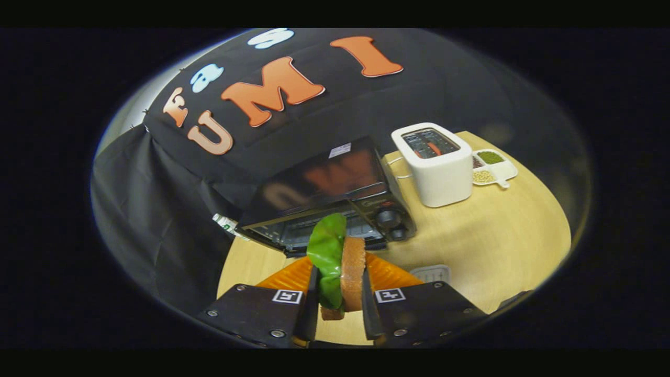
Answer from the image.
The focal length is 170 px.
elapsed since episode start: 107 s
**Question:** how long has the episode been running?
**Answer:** 107 seconds

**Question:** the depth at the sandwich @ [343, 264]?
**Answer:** Roughly 10.0 cm.

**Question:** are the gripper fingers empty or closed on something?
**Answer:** They're closed on a piece of food.

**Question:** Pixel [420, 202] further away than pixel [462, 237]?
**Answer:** Yes.

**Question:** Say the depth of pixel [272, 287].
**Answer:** Roughly 7.7 cm.

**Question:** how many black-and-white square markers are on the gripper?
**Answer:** Two

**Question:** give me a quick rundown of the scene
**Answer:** A wooden table holds a dark oven-like appliance, a white boxy appliance and a white sectioned dish with food in it. Black cloth with big colourful letters hangs behind. In the foreground, a gripper with orange fingertips has some bread and a green leaf.

